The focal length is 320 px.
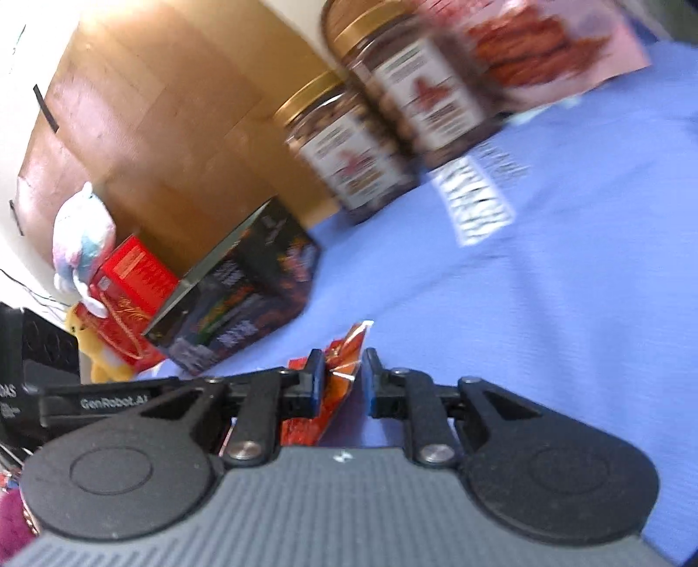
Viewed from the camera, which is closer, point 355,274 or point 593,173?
point 593,173

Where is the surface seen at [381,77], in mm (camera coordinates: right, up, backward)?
(38, 185, -257)

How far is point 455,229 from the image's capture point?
0.652 feet

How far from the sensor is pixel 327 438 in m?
0.141

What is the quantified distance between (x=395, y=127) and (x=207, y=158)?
0.287 metres

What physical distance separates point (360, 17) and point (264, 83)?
173mm

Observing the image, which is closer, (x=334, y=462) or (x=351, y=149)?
(x=334, y=462)

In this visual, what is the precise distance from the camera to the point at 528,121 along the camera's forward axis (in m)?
0.215

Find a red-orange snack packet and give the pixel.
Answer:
(344, 362)

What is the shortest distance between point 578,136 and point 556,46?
10.7 cm

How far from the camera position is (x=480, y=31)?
8.14 inches

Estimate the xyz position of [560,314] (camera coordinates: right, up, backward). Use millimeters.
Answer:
(87, -14, -106)

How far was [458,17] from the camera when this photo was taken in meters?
0.208

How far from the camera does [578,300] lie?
0.337 ft

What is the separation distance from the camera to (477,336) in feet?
0.433

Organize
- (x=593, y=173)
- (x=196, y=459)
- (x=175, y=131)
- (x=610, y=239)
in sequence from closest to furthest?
(x=196, y=459)
(x=610, y=239)
(x=593, y=173)
(x=175, y=131)

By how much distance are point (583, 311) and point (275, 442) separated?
115 millimetres

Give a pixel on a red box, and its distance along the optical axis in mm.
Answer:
[131, 279], 447 mm

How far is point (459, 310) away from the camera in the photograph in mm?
150
